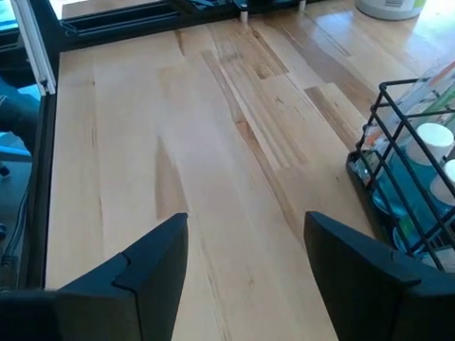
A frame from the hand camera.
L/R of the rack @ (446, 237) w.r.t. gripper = right
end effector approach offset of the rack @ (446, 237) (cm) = 7
